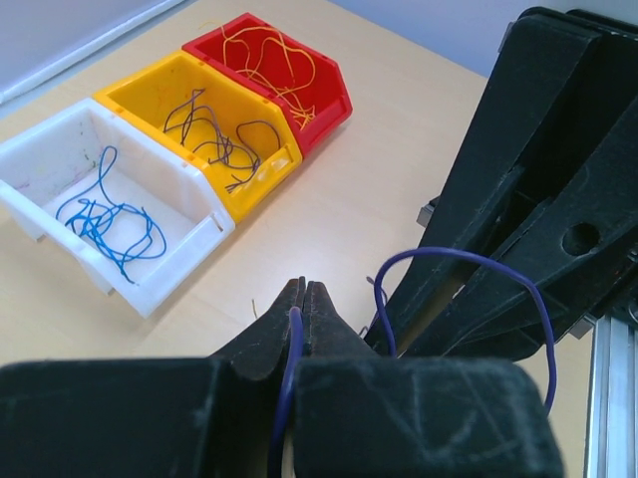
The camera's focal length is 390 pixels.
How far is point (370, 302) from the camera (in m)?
0.407
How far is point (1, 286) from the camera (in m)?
0.339
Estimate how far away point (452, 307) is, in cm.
11.3
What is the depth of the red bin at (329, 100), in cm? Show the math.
Actual size ≈ 18.5 cm
Opposite edges: (224, 24), (338, 125)
Apparent size = sqrt((338 - 224)^2 + (125 - 24)^2) = 152 px
Distance from the camera = focal length * actual size / apparent size = 390 * 18.5 / 152 = 47.5 cm
